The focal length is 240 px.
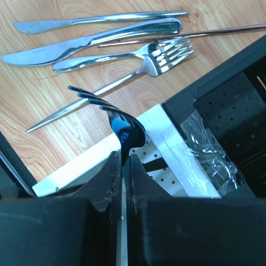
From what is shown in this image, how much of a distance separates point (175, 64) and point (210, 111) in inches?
2.71

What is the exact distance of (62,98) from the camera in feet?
0.974

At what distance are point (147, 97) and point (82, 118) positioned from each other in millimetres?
84

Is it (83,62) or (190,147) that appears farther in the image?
(83,62)

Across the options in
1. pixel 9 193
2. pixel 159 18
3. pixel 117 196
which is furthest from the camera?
pixel 9 193

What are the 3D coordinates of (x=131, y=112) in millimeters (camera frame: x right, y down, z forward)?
(-2, -25, 288)

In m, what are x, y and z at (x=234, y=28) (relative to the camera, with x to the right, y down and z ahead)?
(0.113, -0.117, 0.268)

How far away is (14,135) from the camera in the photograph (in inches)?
12.06

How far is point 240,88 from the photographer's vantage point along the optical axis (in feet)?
0.818

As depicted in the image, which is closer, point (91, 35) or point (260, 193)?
point (260, 193)

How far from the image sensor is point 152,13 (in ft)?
0.903

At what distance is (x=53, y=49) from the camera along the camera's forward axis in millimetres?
292

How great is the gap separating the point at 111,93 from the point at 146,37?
0.255 feet

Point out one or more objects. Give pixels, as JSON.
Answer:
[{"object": "black plastic fork", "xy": [124, 126]}]

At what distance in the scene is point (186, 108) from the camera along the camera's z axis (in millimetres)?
153

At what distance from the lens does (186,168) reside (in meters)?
0.154

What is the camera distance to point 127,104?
28.8cm

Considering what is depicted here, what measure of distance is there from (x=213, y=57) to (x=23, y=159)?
0.268 meters
